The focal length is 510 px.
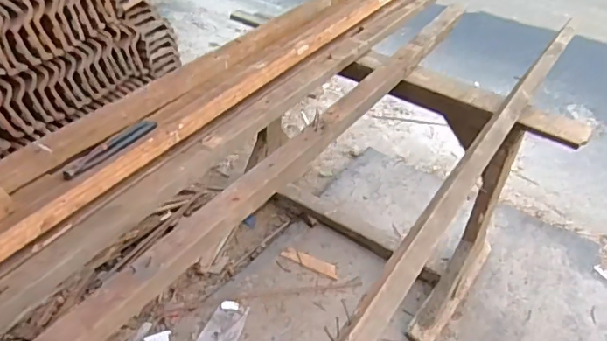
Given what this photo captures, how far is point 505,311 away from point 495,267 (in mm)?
204

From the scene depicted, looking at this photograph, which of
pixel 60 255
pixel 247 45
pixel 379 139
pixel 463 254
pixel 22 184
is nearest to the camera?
pixel 60 255

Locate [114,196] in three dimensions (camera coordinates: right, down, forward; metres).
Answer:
(-0.382, 0.052, 1.033)

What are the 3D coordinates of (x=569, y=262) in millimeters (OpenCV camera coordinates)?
(1034, 358, 1991)

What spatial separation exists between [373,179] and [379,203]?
0.552 ft

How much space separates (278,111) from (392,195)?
1.073 m

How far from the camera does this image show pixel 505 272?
1.936 m

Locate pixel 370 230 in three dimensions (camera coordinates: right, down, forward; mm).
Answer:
(250, 224, 1914)

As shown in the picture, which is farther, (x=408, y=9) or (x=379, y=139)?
(x=379, y=139)

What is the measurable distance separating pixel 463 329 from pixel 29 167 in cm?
138.6

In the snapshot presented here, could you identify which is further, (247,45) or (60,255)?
(247,45)

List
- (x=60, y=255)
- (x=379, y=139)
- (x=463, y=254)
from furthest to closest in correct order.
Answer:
(x=379, y=139)
(x=463, y=254)
(x=60, y=255)

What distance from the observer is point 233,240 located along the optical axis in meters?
2.015

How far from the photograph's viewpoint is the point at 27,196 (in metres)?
0.950

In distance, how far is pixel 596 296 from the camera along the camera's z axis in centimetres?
186.3

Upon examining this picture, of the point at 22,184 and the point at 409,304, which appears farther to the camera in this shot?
the point at 409,304

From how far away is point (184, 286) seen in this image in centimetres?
184.0

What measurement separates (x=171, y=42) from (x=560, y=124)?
1.632m

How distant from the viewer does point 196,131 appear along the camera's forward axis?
46.25 inches

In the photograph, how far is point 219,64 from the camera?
1.325 meters

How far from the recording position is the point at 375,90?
135.7 cm

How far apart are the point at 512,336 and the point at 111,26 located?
6.024 ft

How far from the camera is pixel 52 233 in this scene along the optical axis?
3.052 feet
